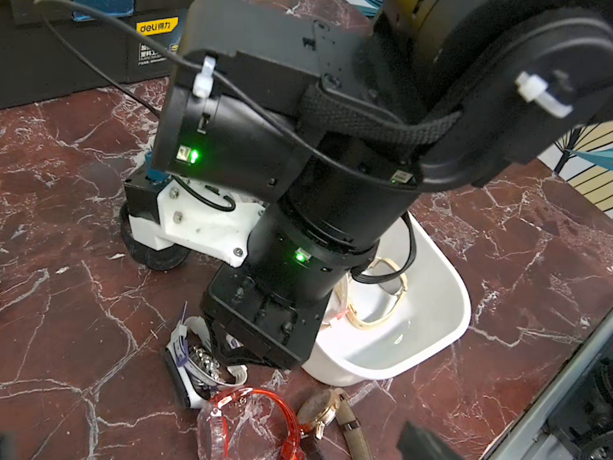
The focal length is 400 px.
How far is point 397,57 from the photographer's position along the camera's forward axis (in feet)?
0.604

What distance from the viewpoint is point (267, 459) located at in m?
0.313

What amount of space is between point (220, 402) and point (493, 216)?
442 mm

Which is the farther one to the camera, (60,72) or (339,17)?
(339,17)

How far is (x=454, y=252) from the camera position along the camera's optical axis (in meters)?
0.527

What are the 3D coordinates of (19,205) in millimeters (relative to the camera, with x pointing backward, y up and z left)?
(-331, 22, 274)

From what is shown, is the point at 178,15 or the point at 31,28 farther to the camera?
the point at 178,15

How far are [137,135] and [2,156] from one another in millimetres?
147

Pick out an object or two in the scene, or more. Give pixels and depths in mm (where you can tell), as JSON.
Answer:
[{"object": "brown-strapped watch", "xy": [340, 438], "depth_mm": 346}, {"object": "clear red watch", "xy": [252, 433]}]

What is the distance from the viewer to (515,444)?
1.347 feet

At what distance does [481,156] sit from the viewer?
0.169 meters

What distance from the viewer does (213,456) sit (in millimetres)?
274

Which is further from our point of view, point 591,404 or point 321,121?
point 591,404

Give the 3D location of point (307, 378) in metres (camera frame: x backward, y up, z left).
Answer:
(-0.362, -0.120, 0.003)

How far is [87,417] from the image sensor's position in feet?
0.887

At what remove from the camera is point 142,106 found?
18.26 inches

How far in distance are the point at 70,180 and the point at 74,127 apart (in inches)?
3.01
